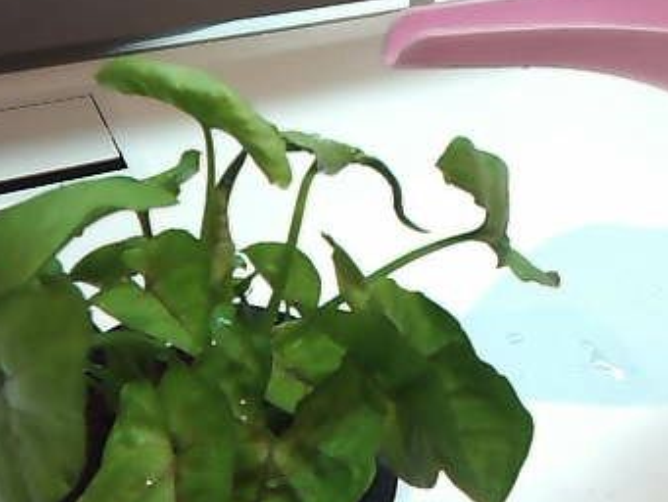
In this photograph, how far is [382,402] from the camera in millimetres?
249

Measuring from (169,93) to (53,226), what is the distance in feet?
0.28

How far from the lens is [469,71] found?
2.458ft

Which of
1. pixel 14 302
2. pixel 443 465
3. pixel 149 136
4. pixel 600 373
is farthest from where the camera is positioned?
pixel 149 136

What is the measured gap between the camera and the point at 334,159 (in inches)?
11.88

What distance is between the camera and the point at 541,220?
617 millimetres

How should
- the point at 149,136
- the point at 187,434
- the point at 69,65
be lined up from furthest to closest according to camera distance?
the point at 69,65 > the point at 149,136 > the point at 187,434

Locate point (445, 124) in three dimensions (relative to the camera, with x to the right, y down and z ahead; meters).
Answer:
(0.088, -0.099, 0.690)

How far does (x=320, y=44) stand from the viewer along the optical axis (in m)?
0.76

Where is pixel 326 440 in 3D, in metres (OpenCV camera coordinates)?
(-0.002, 0.050, 0.239)

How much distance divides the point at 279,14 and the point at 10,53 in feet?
0.76

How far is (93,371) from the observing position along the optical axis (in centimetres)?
24.8

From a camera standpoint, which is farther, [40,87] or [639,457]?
[40,87]

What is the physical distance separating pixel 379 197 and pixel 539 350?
161mm

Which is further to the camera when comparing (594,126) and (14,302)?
(594,126)

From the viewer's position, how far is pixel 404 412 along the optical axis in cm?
24.9

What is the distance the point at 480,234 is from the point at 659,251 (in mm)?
362

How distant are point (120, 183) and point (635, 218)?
0.50 meters

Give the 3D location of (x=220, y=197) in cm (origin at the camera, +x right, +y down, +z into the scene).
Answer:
(-3.4, -1.6, 27.0)

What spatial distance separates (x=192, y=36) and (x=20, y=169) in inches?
8.29

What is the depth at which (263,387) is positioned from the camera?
241 mm

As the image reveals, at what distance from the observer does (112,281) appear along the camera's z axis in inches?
10.53

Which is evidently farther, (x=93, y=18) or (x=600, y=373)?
(x=93, y=18)
